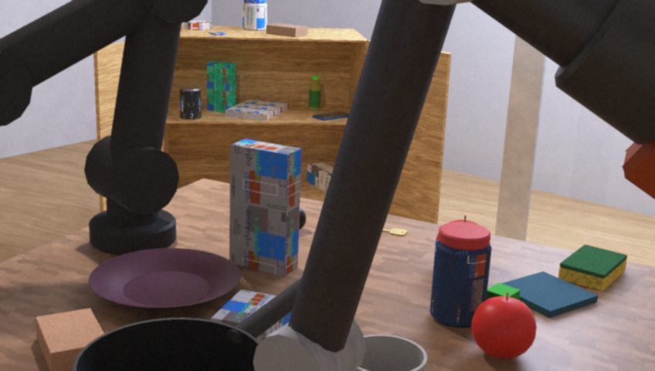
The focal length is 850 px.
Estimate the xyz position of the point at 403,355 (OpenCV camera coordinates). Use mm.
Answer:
(74, 166, 831)

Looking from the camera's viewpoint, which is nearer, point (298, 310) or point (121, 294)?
point (298, 310)

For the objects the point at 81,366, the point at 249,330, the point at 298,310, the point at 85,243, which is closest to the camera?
the point at 298,310

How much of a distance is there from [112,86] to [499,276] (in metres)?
1.779

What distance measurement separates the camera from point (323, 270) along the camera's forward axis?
0.529 m

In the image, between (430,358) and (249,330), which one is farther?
(430,358)

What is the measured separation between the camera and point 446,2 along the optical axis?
37.4 centimetres

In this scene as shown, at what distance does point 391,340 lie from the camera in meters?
0.833

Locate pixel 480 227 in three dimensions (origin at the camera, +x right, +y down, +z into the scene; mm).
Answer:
(190, 52, 1057)

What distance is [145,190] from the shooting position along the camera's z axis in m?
1.222

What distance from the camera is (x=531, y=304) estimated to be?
1.112 metres

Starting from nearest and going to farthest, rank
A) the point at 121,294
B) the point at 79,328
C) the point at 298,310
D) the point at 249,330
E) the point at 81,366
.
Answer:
the point at 298,310 → the point at 81,366 → the point at 249,330 → the point at 79,328 → the point at 121,294

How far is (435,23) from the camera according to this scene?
18.20 inches

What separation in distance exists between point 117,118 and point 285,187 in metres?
0.276

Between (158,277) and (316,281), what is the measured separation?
66.3cm

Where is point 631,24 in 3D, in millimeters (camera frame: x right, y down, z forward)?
(129, -68, 361)

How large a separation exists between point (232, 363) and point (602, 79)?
554 mm

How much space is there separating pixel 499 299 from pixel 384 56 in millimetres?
569

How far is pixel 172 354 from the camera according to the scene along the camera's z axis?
33.25 inches

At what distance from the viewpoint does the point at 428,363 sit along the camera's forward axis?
964 mm

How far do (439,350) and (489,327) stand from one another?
2.88 inches

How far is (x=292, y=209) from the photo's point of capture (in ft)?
3.839
